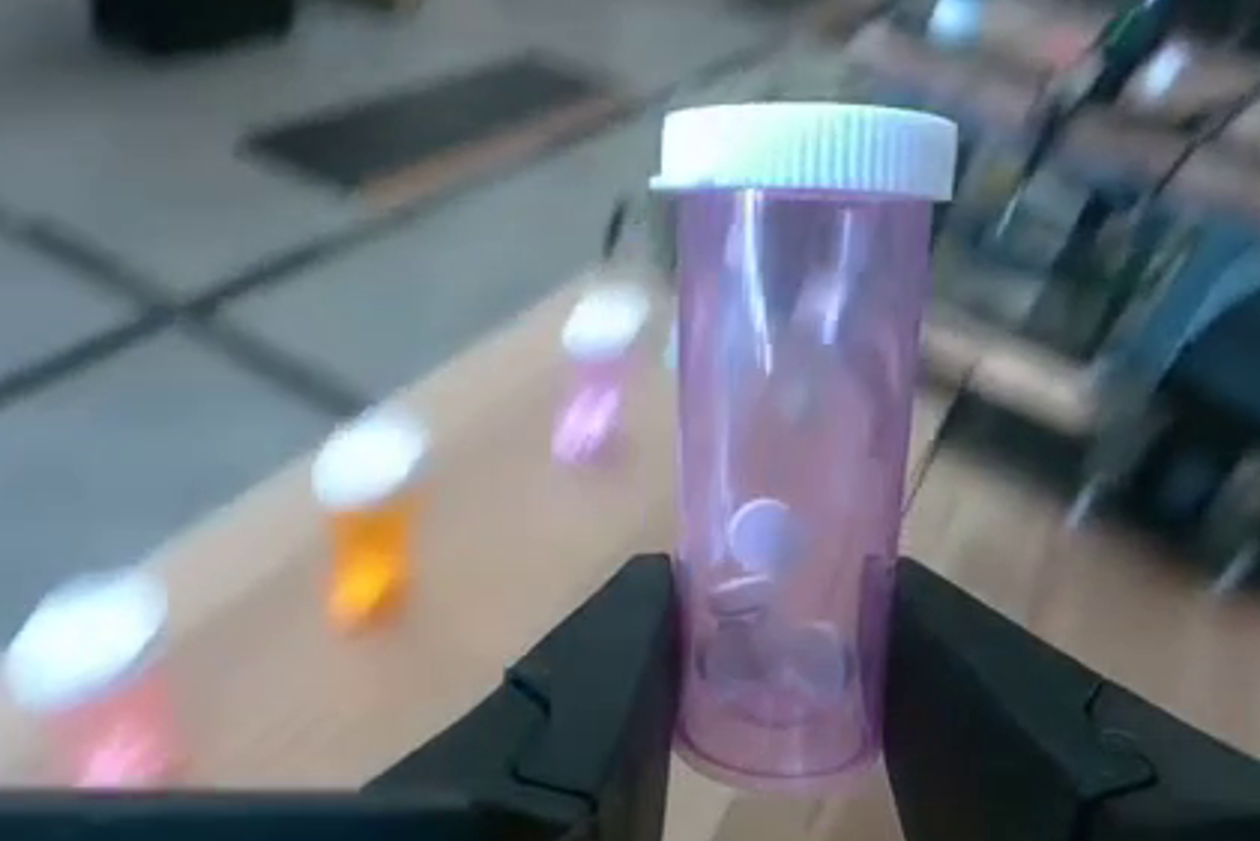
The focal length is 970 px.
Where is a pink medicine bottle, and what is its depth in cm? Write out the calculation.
Position in the image: (803, 459)
Endpoints: (723, 773), (812, 103)
Apparent size = √((812 - 723)² + (773 - 103)²) = 676 px
Physical size ≈ 6.4 cm
Distance from the camera = focal length × physical size / apparent size = 970 × 6.4 / 676 = 9.2 cm
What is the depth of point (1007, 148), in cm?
158.9
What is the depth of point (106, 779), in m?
0.233
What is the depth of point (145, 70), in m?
2.890
